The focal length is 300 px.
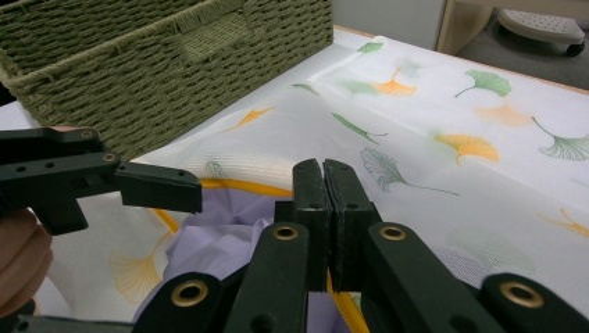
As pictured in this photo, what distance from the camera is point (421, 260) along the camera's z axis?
0.060 m

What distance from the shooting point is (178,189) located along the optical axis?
142mm

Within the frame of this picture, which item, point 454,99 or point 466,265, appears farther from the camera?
point 454,99

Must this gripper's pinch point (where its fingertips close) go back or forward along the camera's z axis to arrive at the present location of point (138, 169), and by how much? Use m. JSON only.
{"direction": "forward", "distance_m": 0.031}

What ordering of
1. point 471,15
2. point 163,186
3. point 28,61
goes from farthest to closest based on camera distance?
point 471,15 → point 28,61 → point 163,186

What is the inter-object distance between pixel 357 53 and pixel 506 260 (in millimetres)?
314

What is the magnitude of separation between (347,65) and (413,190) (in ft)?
0.709

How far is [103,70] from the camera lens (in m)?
0.259

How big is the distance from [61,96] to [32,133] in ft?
0.377

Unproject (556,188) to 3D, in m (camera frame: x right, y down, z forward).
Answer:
(0.206, 0.017, 0.235)

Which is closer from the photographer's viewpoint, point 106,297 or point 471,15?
point 106,297

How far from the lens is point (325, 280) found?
3.18 inches

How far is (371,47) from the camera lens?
42.5 centimetres

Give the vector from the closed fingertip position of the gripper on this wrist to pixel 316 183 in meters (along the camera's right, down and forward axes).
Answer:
(-0.002, -0.001, -0.021)

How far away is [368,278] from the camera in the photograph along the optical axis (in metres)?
0.074

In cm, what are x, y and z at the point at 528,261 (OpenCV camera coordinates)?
(15.7, 6.4, 20.0)

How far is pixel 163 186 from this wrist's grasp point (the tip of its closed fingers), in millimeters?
76

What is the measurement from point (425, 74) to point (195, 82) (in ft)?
0.887

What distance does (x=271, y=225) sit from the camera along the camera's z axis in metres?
0.073

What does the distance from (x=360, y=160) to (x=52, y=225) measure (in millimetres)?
228

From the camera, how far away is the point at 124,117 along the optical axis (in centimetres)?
28.9

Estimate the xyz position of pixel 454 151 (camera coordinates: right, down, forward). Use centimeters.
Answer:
(14.7, -1.3, 27.4)

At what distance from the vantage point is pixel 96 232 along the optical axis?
0.853 feet

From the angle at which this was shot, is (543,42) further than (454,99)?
Yes

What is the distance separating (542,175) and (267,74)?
30.6cm

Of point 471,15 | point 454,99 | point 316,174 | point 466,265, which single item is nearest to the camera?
point 316,174

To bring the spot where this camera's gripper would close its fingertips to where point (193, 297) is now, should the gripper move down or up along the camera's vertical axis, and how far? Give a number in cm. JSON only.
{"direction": "down", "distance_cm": 1.9}
